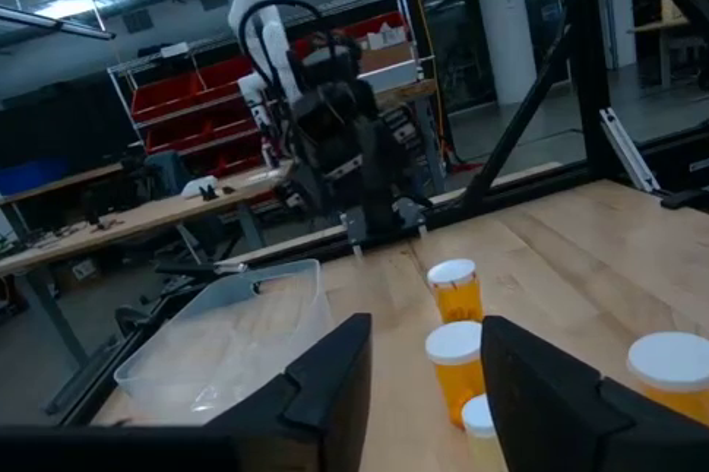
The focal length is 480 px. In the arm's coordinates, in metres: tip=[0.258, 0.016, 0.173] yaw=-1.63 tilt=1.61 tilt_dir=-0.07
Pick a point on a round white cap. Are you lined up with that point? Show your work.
Round white cap: pixel (478, 417)
Where the gripper would land if lowered vertically: below the image
Gap right in the image ≈ 0.003 m
Gap up in the image ≈ 0.128 m
Image right, in the arm's axes = (cos(yaw), sin(yaw)) = (cos(-1.63), sin(-1.63)) = (-0.059, -0.998)
Image up, in the arm's axes = (-sin(yaw), cos(yaw)) = (0.998, -0.059)
Move = gap right × image right + gap up × image up = 0.003 × (-0.059, -0.998) + 0.128 × (0.998, -0.059) = (0.128, -0.011) m
New position = tip + move = (0.258, 0.016) + (0.128, -0.011) = (0.386, 0.005) m
Length of the move = √(0.128² + (-0.011)²) = 0.128 m
Lined up (within 0.02 m)? 0.128 ≥ 0.02, so no
